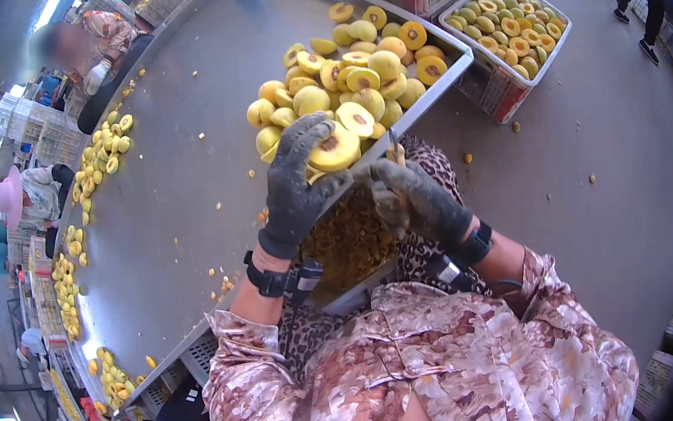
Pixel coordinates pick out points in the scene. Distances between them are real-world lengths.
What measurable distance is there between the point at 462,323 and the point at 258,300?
243mm

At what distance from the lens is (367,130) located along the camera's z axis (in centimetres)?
39.6

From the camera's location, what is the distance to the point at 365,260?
72.1 cm

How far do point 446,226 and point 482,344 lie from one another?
160mm

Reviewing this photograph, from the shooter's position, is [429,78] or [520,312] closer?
[520,312]

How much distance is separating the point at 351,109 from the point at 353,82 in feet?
0.243

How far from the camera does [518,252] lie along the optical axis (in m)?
0.281

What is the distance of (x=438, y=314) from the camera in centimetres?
25.4

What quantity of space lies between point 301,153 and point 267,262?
136 mm

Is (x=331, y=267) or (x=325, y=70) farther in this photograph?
(x=331, y=267)

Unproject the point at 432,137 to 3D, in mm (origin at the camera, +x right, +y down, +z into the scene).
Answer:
(352, -266, 880)

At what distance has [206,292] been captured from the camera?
0.547 m

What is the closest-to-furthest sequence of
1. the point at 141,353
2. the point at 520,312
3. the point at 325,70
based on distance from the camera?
the point at 520,312 → the point at 325,70 → the point at 141,353

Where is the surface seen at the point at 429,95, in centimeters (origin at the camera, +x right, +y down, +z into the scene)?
(17.1, -20.6, 41.7)

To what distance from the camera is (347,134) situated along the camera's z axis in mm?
303

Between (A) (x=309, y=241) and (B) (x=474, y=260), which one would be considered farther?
(A) (x=309, y=241)

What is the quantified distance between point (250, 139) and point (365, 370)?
531 millimetres

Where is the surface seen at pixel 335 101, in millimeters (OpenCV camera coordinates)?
(-1, -218, 491)

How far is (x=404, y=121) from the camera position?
416mm

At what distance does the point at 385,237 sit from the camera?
713 mm

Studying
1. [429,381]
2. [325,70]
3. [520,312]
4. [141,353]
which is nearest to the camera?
[429,381]

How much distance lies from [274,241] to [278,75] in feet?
1.639

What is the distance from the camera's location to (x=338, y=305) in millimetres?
588
